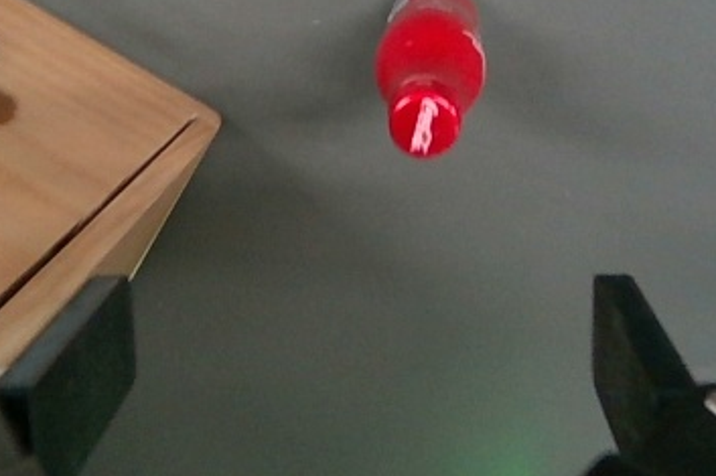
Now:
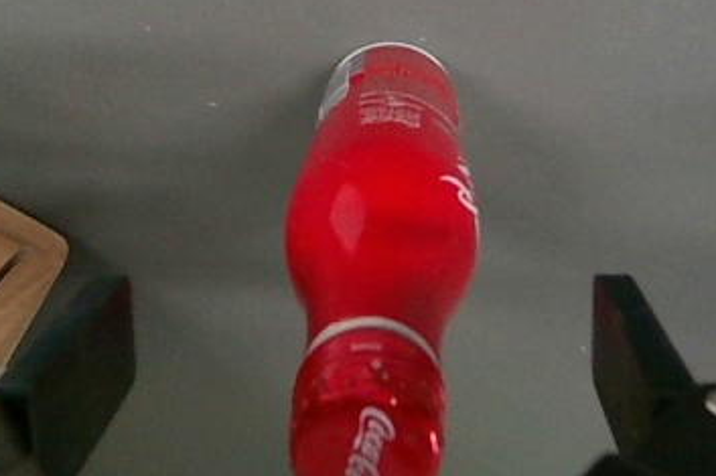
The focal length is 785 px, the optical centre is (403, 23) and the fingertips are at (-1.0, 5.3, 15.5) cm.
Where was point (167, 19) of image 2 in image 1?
out of view
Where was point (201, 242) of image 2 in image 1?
[307, 115]
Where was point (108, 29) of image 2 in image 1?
out of view
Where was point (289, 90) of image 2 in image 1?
[366, 11]
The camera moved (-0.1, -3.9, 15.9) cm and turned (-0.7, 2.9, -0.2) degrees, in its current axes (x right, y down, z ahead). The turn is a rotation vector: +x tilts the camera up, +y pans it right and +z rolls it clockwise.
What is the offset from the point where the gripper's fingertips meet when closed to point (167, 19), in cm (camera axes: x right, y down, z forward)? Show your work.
Same point in image 1: out of view, so can't triangulate
Depth by eye ~ 30.3 cm
Right of the camera = (x - centre x) * depth / focal length = (167 - 403) * 30.3 / 785 = -9.1 cm
Down from the camera = (y - centre y) * depth / focal length = (19 - 23) * 30.3 / 785 = -0.2 cm
From the fingertips = (right, down, depth) - fingertips = (-9.1, -0.2, 30.3) - (-1.0, 5.3, 15.5) = (-8.1, -5.5, 14.8) cm
Is that point where the fingertips would close? no
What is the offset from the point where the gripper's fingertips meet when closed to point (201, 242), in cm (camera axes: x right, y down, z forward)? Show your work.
Same point in image 1: (307, 115)
Lens distortion: small
Without the rotation = (307, 115) rotated by (0.7, -2.9, 0.2) degrees = (266, 106)
Shift in y = 106 - 242 = -136 px
Pixels from centre = 106 - 23 = 83 px
Depth = (focal length * move down - pixels from centre * move ahead) / shift = (785 * (-3.9) - 83 * 15.9) / (-136) = (-3061.5 - 1319.7) / (-136) = -4381.2 / (-136) = 32.2 cm
Right of the camera = (x - centre x) * depth / focal length = (201 - 403) * 32.2 / 785 = -8.3 cm
Down from the camera = (y - centre y) * depth / focal length = (242 - 23) * 32.2 / 785 = 9.0 cm
From the fingertips = (right, down, depth) - fingertips = (-8.3, 9.0, 32.2) - (-1.0, 5.3, 15.5) = (-7.3, 3.7, 16.7) cm
Is that point where the fingertips would close? no
